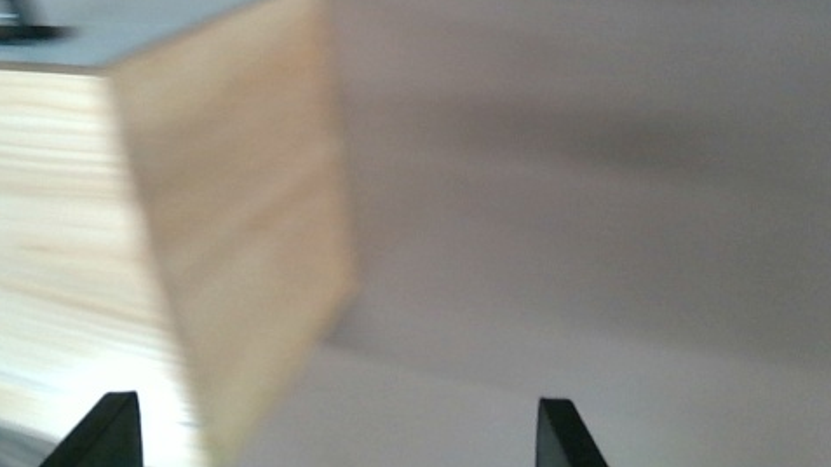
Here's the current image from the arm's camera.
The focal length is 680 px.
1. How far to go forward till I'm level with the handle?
18.9 cm
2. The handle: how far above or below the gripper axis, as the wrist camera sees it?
up 10.8 cm
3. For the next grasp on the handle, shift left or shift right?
left
